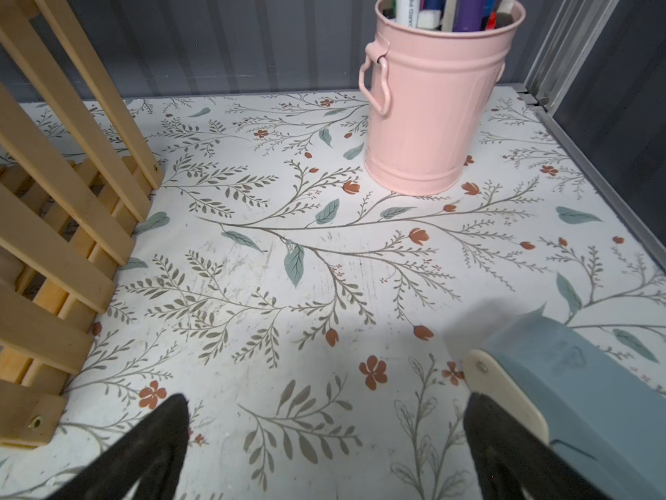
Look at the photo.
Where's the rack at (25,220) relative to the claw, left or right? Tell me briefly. Confirmed: left.
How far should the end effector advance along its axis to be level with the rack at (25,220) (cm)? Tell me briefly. 7.1 cm in the pointing direction.
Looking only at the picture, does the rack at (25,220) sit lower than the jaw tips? No.
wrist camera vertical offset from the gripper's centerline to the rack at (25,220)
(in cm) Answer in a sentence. Go 3.6 cm up.
